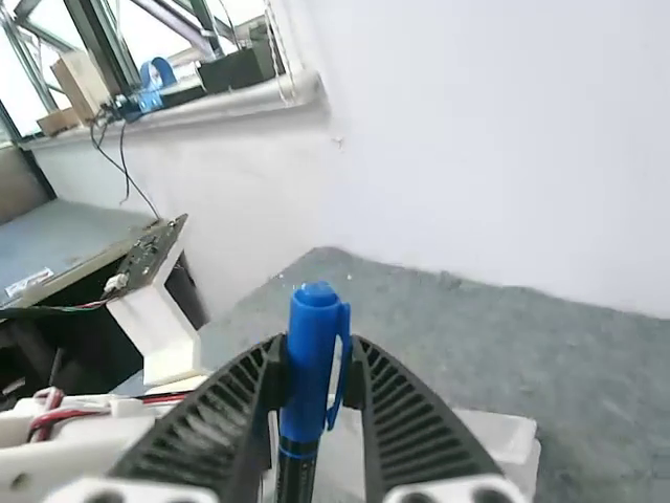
Prompt: How far away from the viewer does the point at (324, 290) sit, in cm? Just the number.
Response: 12.2

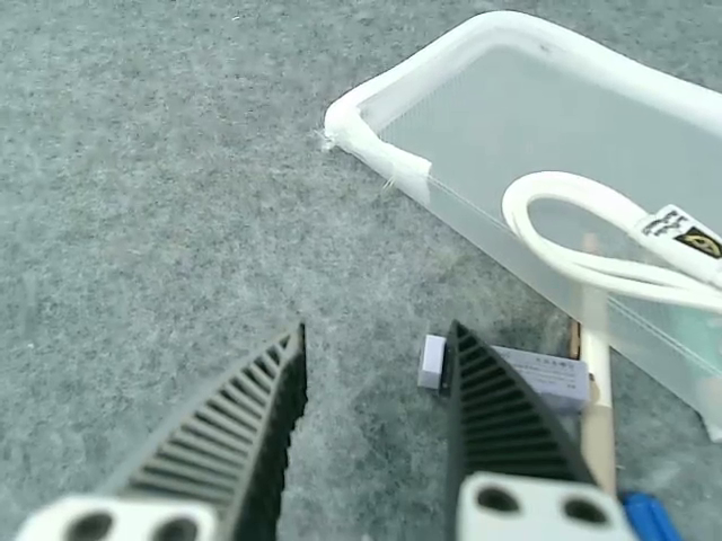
Prompt: How far away from the viewer does the point at (234, 193) sit, in cm? Just the number.
Response: 22.4

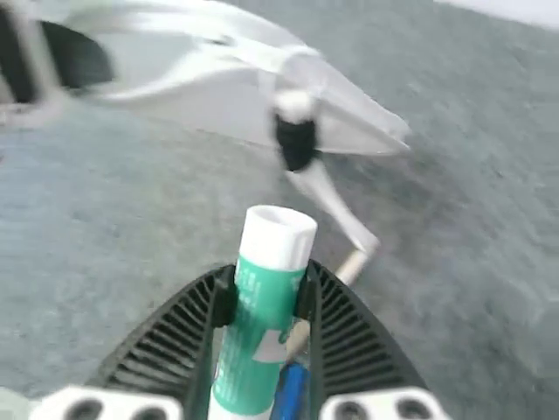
Prompt: How far away from the viewer does the point at (44, 221) sit, in cm? Just the number.
Response: 36.5

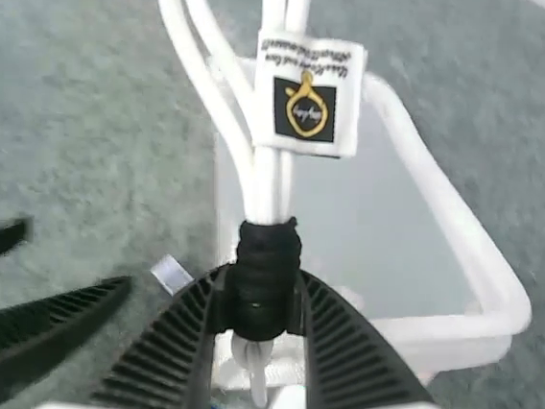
Prompt: How far away from the viewer does the point at (450, 93) sit, in cm? Just the number.
Response: 40.3

